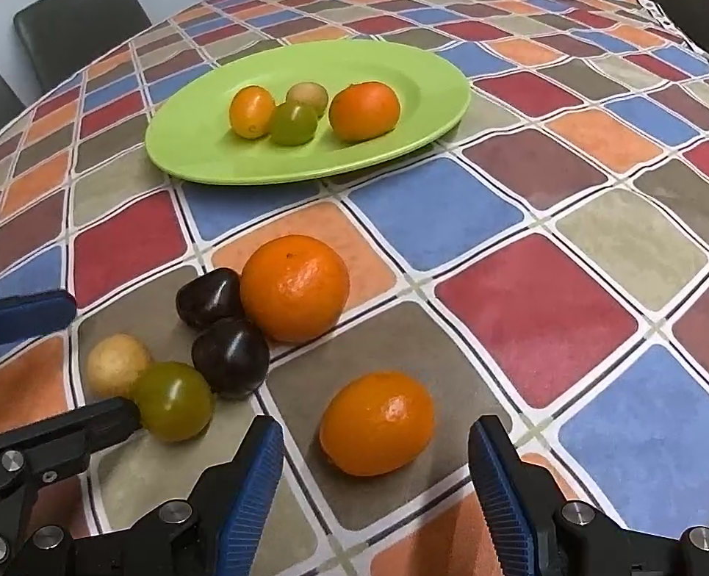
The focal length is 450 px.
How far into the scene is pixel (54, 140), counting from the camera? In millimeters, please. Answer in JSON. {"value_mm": 357}
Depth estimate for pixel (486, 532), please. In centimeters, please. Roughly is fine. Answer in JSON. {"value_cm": 12}
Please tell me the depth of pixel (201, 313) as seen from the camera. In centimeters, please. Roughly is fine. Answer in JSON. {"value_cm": 17}
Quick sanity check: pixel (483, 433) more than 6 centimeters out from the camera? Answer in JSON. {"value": true}
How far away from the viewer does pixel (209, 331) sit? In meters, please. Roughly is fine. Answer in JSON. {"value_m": 0.15}
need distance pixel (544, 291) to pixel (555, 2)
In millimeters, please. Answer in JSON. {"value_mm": 619}
